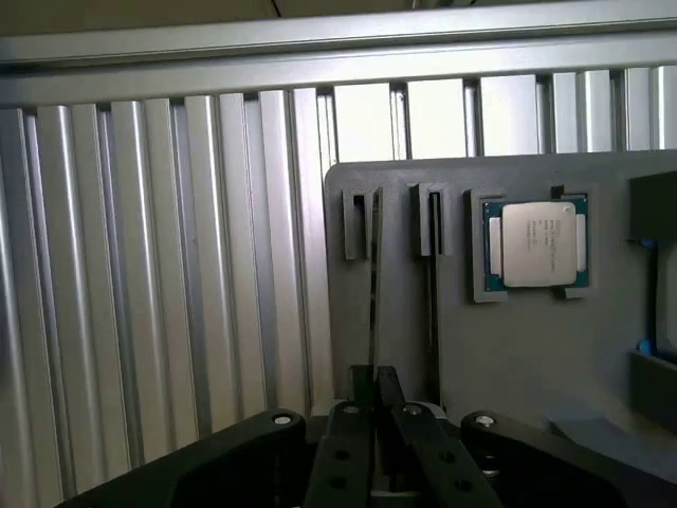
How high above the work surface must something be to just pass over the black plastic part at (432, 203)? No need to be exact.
1 in
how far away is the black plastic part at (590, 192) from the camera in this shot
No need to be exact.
8 in
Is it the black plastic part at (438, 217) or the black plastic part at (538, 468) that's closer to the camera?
the black plastic part at (538, 468)
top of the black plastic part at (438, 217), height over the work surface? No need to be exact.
1 in
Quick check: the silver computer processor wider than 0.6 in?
yes
